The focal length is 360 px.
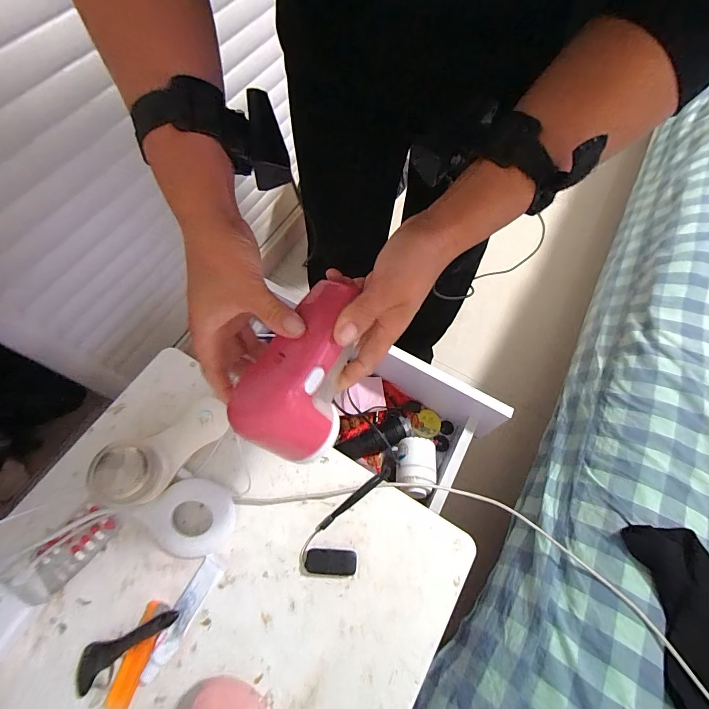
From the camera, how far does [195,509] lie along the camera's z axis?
417 mm

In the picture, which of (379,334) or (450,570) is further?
(450,570)

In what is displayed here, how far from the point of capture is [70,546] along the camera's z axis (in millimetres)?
394

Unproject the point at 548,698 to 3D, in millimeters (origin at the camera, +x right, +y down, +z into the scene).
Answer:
(189, 335, 354)

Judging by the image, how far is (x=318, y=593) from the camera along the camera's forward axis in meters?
0.389

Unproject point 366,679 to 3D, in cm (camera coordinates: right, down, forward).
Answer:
(1.2, 32.3, 36.1)

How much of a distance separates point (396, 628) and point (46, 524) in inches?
15.70

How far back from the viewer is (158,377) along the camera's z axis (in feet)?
1.587

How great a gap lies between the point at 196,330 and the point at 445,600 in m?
0.373

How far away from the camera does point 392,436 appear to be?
1.920 ft

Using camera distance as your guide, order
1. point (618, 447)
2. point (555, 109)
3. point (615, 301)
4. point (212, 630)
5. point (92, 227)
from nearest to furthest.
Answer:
1. point (555, 109)
2. point (212, 630)
3. point (618, 447)
4. point (92, 227)
5. point (615, 301)

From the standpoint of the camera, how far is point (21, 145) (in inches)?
17.74

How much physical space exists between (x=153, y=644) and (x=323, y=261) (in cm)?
51.1

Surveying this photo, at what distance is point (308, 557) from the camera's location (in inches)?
15.59

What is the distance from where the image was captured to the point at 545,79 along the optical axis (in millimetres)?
249

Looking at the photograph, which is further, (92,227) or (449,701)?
(92,227)

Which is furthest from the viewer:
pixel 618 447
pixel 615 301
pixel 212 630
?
pixel 615 301

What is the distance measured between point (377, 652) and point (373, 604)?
0.041 metres

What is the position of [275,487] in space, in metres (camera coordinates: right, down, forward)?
(-0.094, 0.158, 0.431)

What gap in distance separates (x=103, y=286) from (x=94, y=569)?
0.465 metres

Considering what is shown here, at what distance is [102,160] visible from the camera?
518 millimetres

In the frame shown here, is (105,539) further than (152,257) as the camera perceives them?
No

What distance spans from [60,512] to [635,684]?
62.2 cm
